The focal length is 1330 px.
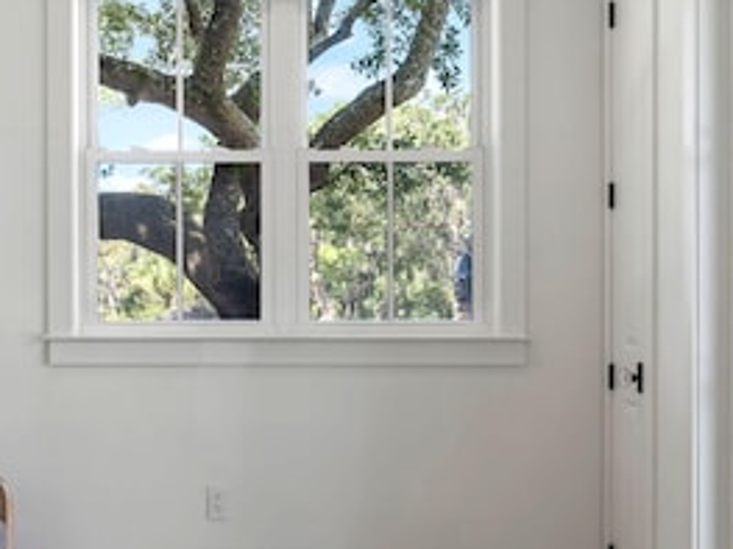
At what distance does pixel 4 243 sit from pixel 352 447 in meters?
1.43

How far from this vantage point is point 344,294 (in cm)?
483

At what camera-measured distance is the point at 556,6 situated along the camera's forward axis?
476cm

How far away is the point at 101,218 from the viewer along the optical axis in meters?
4.80

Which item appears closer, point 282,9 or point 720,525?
point 720,525

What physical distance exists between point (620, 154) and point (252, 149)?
1302mm

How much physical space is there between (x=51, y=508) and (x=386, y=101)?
1.89m

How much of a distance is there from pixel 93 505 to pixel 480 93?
204 cm

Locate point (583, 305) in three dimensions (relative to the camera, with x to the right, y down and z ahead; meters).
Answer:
(0.77, 0.11, 4.76)

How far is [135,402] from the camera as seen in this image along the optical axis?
4.68 m

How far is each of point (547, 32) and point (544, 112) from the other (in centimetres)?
29

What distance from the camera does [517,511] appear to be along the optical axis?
475 centimetres

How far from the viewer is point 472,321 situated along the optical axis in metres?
4.86

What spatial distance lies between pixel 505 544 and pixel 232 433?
1052 mm

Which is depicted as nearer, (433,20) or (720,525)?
(720,525)

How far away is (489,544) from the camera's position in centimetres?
474

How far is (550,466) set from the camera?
4754mm

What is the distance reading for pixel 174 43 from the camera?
15.9 ft

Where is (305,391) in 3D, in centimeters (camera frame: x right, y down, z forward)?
(-22, 42, 472)

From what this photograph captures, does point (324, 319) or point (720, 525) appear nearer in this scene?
point (720, 525)

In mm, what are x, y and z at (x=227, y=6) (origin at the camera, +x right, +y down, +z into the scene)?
(-509, -976, 4841)
